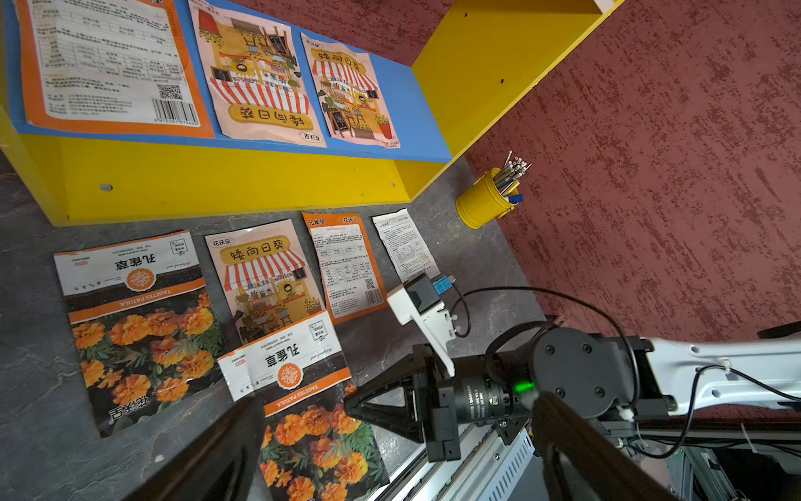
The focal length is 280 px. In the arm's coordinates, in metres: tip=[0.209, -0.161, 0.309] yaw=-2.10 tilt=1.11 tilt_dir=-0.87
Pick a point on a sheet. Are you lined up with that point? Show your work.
Sheet: pixel (263, 107)
Where the gripper would land if lowered vertically: (247, 422)
Gap right in the picture ≈ -0.076 m (measured parallel to the ground, though from here the point appears right of the landing spot)
Gap up in the picture ≈ 0.276 m
Picture right, in the arm's axes = (cos(yaw), sin(yaw)) = (cos(-2.10), sin(-2.10)) = (-0.505, -0.863)
Picture up, in the arm's axes = (-sin(yaw), cos(yaw)) = (0.863, -0.505)
Move = gap right × picture right + gap up × picture up = -0.076 × (-0.505, -0.863) + 0.276 × (0.863, -0.505) = (0.277, -0.074) m
Goal = tip + move = (0.209, -0.161) + (0.277, -0.074) = (0.486, -0.235) m
Distance to move = √(0.277² + (-0.074)²) = 0.287 m
Lined up (within 0.02 m)? 0.287 ≥ 0.02, so no
